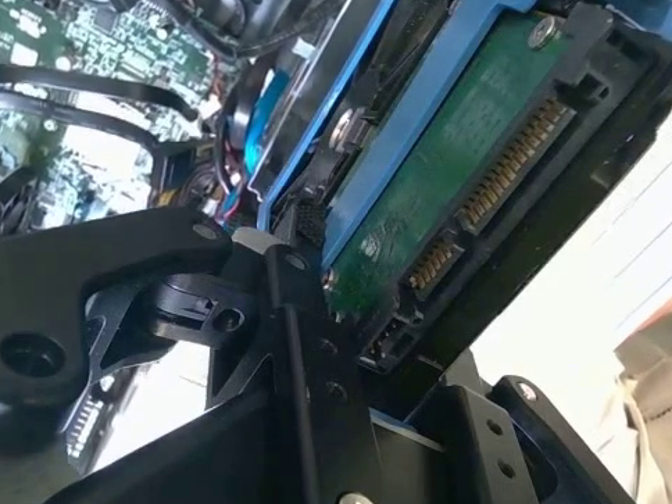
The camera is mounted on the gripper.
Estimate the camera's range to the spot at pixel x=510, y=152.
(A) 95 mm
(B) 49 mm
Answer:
A
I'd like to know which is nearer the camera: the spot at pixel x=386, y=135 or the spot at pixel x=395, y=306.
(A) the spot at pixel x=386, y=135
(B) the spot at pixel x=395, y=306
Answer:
B
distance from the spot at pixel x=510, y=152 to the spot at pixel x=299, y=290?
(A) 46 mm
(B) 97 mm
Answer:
A
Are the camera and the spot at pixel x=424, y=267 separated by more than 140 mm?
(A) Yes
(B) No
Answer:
B
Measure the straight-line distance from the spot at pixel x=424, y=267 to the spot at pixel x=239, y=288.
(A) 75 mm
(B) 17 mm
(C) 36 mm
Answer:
C
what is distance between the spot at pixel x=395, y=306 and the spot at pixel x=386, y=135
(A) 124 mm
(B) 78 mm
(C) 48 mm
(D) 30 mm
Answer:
C
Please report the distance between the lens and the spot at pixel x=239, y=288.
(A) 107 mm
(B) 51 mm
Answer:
A
